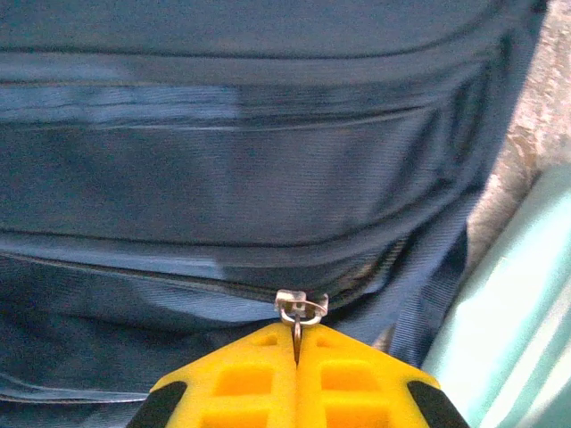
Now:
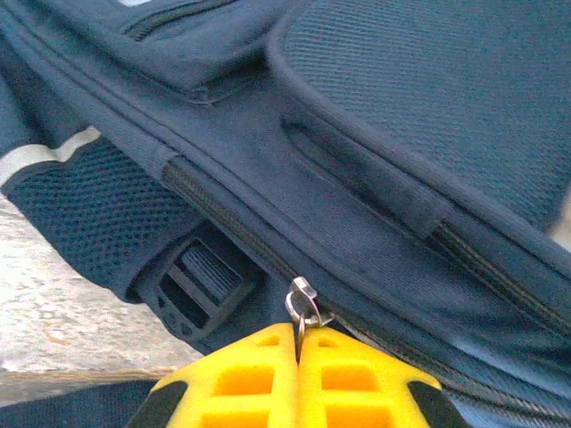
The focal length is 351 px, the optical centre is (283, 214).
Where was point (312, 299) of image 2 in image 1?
moved
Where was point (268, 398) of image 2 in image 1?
on the gripper
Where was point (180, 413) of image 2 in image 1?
on the gripper
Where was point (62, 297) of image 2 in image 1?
out of view
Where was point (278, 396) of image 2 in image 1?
on the gripper
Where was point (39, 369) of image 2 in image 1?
out of view
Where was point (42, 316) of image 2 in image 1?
out of view
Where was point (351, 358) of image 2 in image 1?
on the gripper
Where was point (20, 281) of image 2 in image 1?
out of view
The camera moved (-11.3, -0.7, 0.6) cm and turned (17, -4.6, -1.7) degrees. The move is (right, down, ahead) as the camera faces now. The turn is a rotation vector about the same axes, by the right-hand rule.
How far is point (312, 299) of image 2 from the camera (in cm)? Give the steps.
In image 1: it moved, so can't triangulate
Estimated depth ≈ 9.1 cm
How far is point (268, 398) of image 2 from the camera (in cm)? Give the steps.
In image 1: it moves with the camera, so can't triangulate
Estimated depth ≈ 5.9 cm
